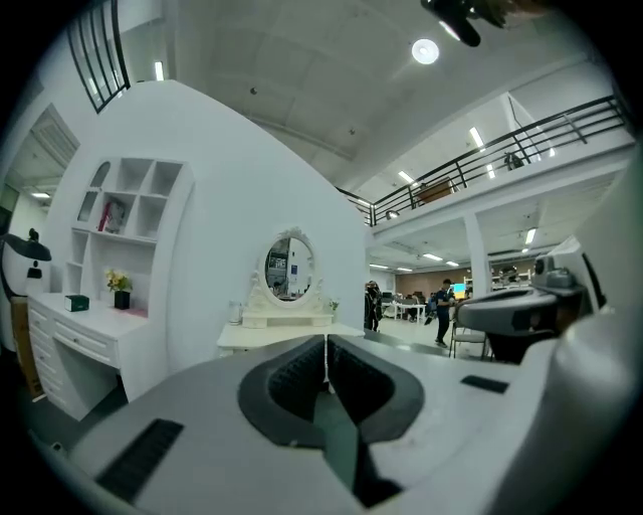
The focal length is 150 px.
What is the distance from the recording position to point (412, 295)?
623.4cm

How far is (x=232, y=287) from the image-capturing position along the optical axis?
3.541ft

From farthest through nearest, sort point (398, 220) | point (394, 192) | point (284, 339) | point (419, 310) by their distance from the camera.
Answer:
1. point (419, 310)
2. point (394, 192)
3. point (398, 220)
4. point (284, 339)

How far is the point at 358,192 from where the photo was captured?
6112 millimetres

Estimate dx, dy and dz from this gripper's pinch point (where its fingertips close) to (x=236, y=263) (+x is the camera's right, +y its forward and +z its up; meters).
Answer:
(-0.706, 1.012, 0.019)

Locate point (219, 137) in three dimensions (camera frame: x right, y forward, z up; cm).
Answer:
(-109.3, 114.8, 128.5)

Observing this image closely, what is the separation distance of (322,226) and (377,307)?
3.469m

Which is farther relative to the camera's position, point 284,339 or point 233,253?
point 233,253

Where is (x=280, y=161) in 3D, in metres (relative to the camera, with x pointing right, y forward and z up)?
(-0.461, 1.448, 1.063)

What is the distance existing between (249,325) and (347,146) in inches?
236.89

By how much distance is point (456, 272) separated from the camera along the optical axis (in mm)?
5382

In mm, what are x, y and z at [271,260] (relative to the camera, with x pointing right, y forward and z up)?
(-443, 1265, -11)

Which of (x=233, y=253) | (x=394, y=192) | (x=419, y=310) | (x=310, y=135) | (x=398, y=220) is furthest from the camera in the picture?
(x=419, y=310)

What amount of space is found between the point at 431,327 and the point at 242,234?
5203 millimetres

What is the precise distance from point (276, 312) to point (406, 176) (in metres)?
6.321

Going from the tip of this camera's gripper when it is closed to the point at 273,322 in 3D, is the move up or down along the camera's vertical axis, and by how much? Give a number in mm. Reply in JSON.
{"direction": "down", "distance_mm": 450}

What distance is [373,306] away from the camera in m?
4.094

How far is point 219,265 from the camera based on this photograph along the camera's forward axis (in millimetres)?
1060

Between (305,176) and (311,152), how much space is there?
469.0cm

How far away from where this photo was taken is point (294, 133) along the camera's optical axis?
14.022 ft

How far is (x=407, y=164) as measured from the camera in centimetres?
446.6

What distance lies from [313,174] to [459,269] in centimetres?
721.6

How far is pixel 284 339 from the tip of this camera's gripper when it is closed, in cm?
89.5

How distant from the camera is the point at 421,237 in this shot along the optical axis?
11.657 feet

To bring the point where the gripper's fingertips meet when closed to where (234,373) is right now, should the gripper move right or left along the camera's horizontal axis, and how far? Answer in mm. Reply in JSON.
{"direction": "left", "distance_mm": 48}

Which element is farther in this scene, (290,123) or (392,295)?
(392,295)
